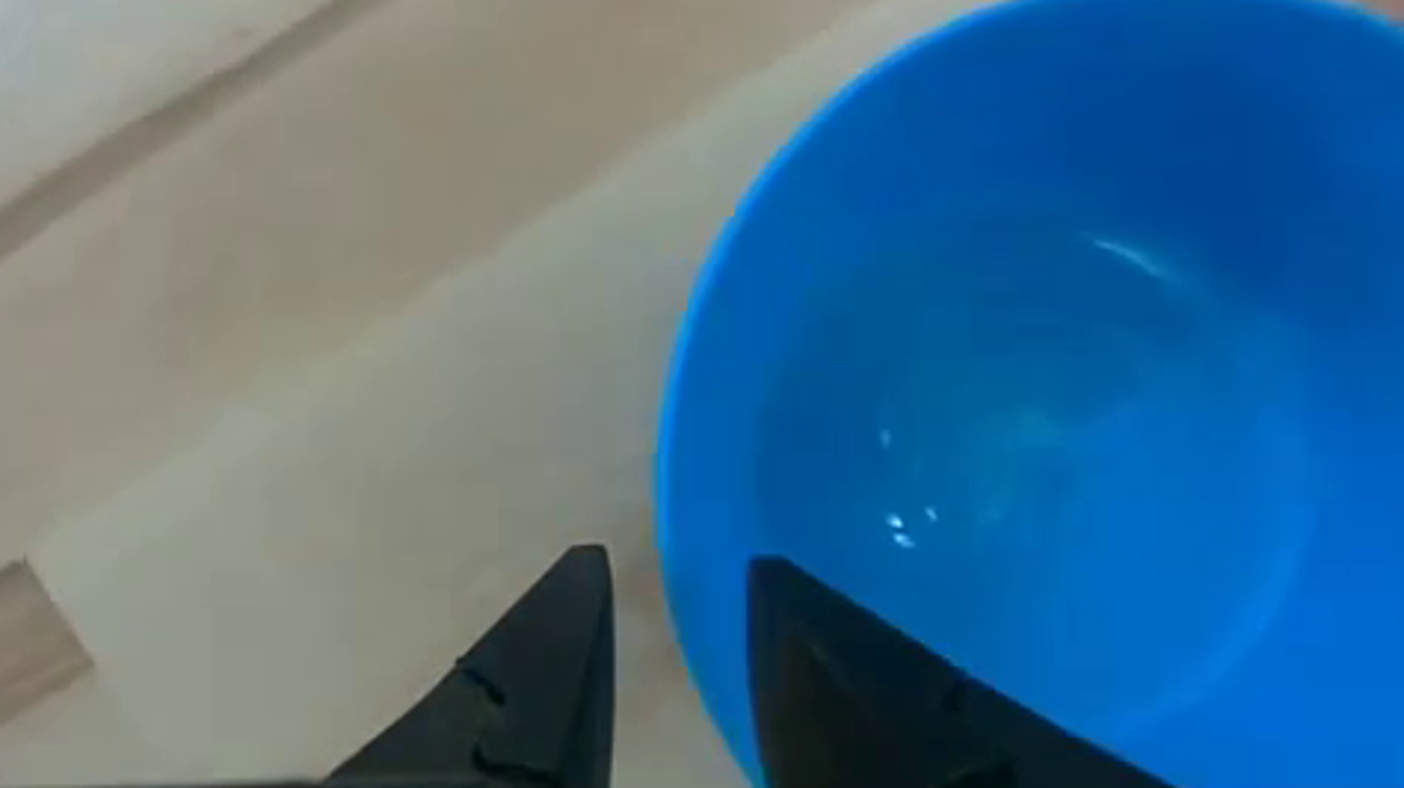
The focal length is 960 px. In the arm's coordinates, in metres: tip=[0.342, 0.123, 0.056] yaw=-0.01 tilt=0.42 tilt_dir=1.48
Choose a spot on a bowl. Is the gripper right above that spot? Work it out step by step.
Bowl: pixel (1103, 392)
Going straight down, the gripper lands at: (670, 580)
Gap right in the image ≈ 0.074 m
Gap up in the image ≈ 0.028 m
Image right, in the arm's axes = (cos(yaw), sin(yaw)) = (cos(-0.01), sin(-0.01)) = (1.000, -0.010)
Image up, in the arm's axes = (-sin(yaw), cos(yaw)) = (0.010, 1.000)
Move = gap right × image right + gap up × image up = 0.074 × (1.000, -0.010) + 0.028 × (0.010, 1.000) = (0.074, 0.027) m
Goal = tip + move = (0.342, 0.123) + (0.074, 0.027) = (0.416, 0.150) m
Length of the move = √(0.074² + 0.027²) = 0.079 m
Lined up (within 0.02 m)? 0.079 ≥ 0.02, so no
